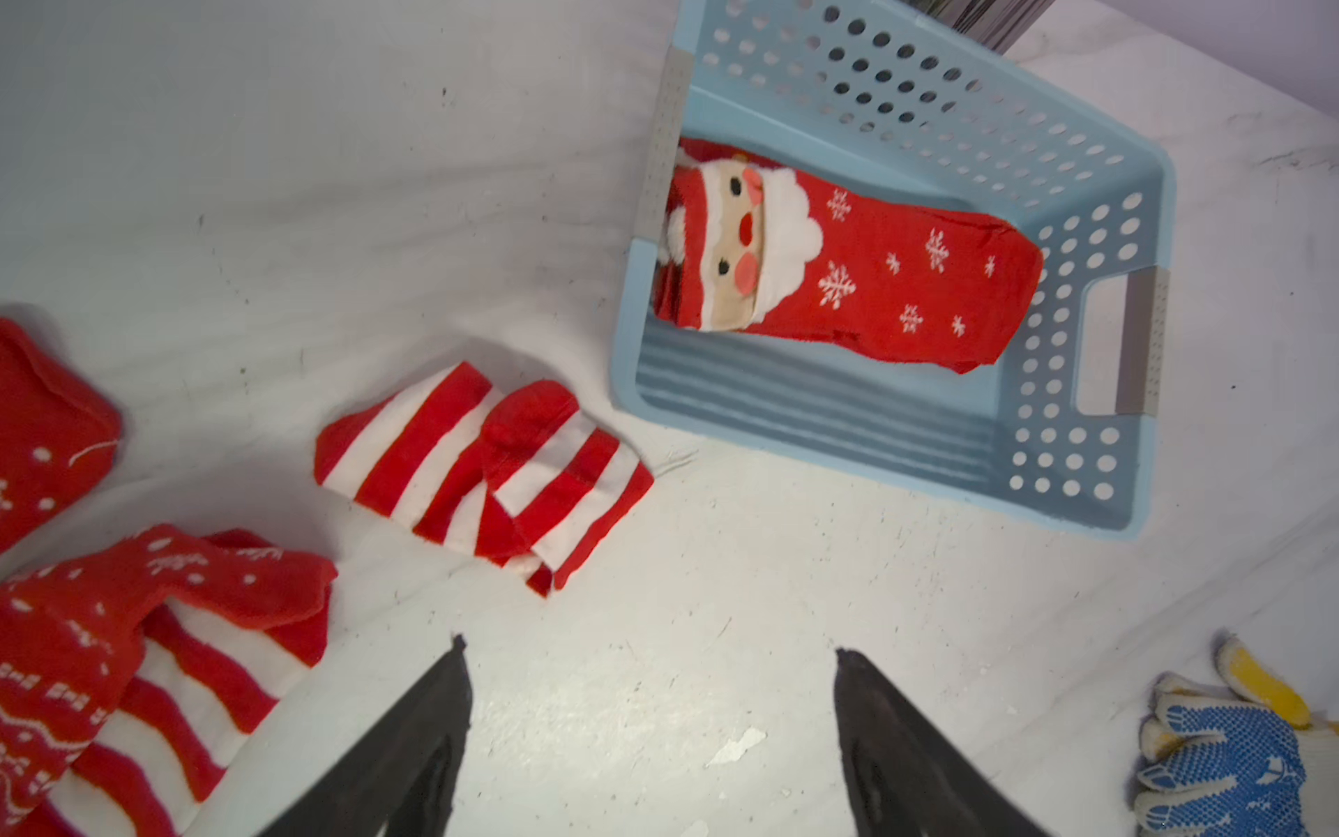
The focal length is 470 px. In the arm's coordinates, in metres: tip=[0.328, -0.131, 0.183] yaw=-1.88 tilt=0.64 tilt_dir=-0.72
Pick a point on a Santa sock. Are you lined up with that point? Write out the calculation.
Santa sock: at (160, 637)
Spot straight below the gripper: (581, 558)
Offset right in the picture: about -0.176 m
Offset up in the picture: about -0.028 m
Picture right, in the arm's axes = (cos(yaw), sin(yaw)) = (cos(-1.88), sin(-1.88)) = (-0.304, -0.953)
Picture up, in the arm's axes = (-sin(yaw), cos(yaw)) = (0.953, -0.304)
Move = offset right * picture right + offset up * picture up = -0.176 * (-0.304, -0.953) + (-0.028) * (0.953, -0.304) = (0.027, 0.176) m
Target = tip + move = (0.328, -0.131) + (0.027, 0.176) = (0.355, 0.045) m
Distance to move = sqrt(0.027^2 + 0.176^2) = 0.178 m
Lined up (within 0.02 m)? 0.178 >= 0.02, so no
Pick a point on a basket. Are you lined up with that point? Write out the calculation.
Basket: at (848, 88)
Spot straight below the gripper: (581, 558)
Offset right in the picture: about 0.145 m
Offset up in the picture: about 0.239 m
Picture right, in the arm's axes = (cos(yaw), sin(yaw)) = (cos(-1.88), sin(-1.88)) = (-0.304, -0.953)
Picture up, in the arm's axes = (-sin(yaw), cos(yaw)) = (0.953, -0.304)
Move = offset right * picture right + offset up * picture up = 0.145 * (-0.304, -0.953) + 0.239 * (0.953, -0.304) = (0.184, -0.211) m
Target = tip + move = (0.328, -0.131) + (0.184, -0.211) = (0.512, -0.342) m
Distance to move = sqrt(0.184^2 + (-0.211)^2) = 0.280 m
Lined up (within 0.02 m)? 0.280 >= 0.02, so no
